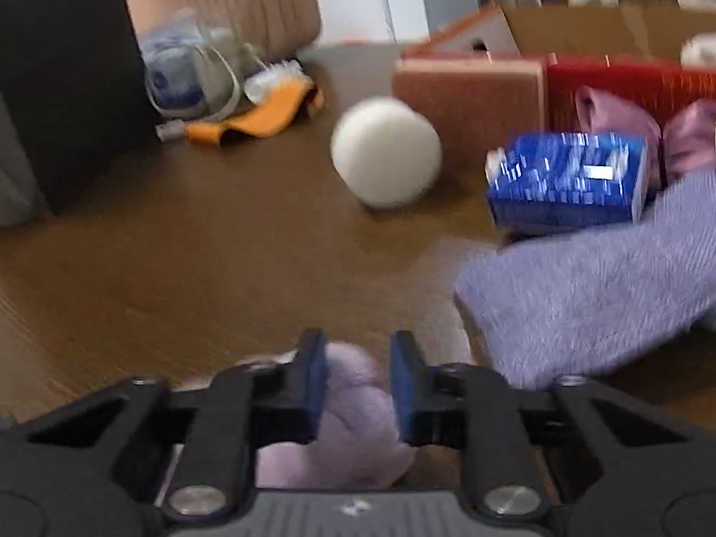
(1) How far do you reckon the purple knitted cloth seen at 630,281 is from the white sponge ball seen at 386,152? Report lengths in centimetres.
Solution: 16.7 cm
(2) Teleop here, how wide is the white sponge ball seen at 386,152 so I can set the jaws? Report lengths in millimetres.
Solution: 68 mm
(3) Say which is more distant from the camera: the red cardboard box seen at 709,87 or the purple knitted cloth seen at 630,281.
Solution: the red cardboard box
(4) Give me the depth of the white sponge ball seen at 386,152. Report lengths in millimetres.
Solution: 305 mm
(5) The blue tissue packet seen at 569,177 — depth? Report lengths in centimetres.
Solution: 24.4 cm
